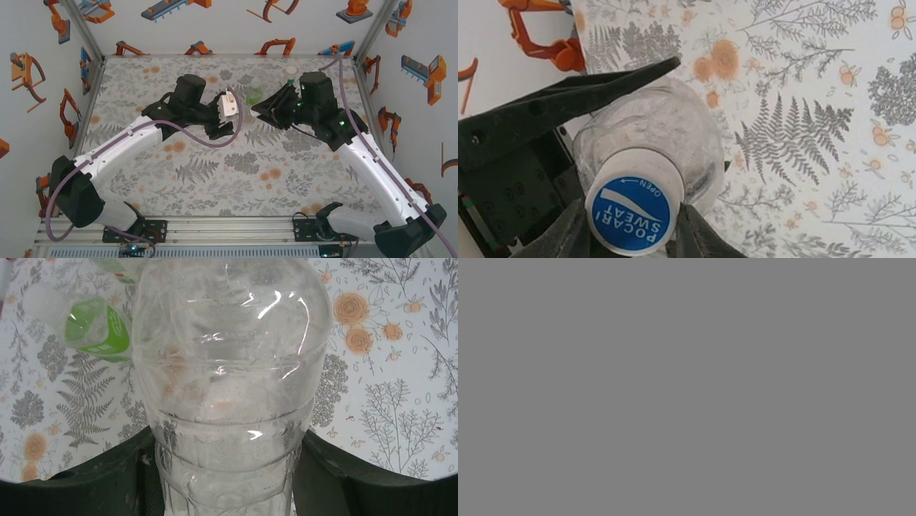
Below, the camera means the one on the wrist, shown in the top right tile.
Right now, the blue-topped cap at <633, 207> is 1.5 centimetres from the gripper tips.
